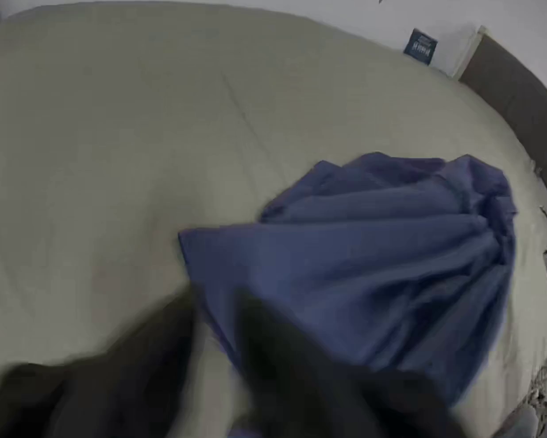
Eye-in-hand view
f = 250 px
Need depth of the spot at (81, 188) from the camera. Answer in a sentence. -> Looking through the camera, the spot at (81, 188) is about 173 millimetres away.
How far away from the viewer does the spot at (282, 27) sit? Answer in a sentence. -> The depth of the spot at (282, 27) is 551 millimetres.
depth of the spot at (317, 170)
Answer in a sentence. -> By my estimate, the spot at (317, 170) is 258 millimetres from the camera.
